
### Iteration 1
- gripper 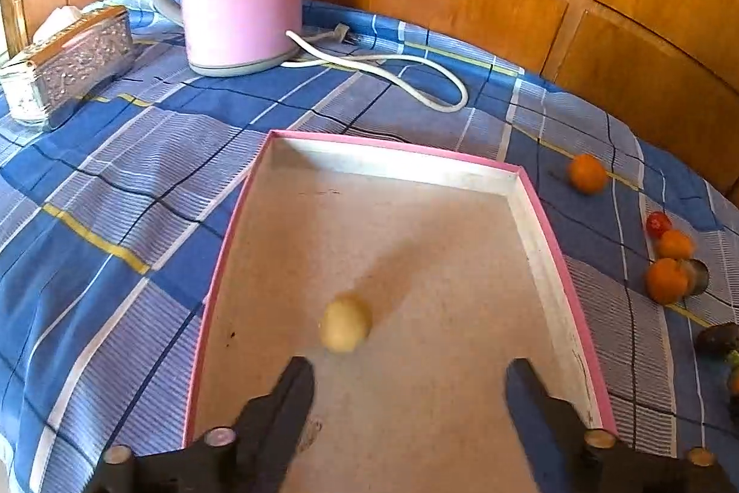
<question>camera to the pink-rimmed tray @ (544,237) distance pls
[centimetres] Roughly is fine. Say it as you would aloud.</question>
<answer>twenty-three centimetres</answer>

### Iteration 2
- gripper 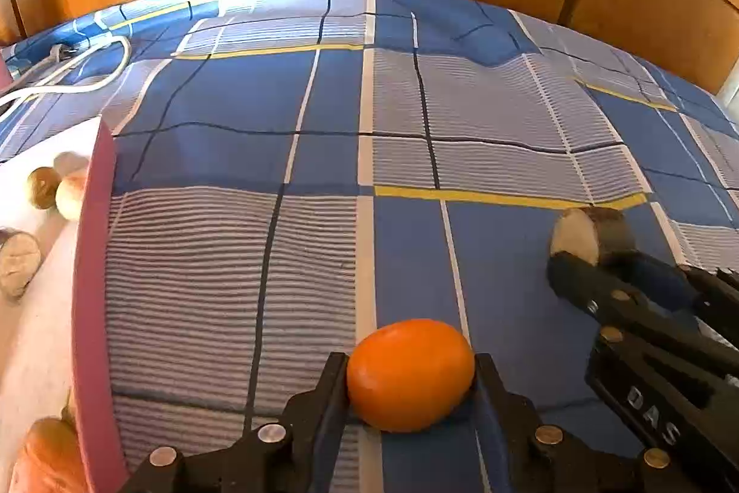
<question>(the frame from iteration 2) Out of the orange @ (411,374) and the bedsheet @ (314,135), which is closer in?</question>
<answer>the orange</answer>
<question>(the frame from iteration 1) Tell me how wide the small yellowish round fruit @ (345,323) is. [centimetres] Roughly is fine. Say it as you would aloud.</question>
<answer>two centimetres</answer>
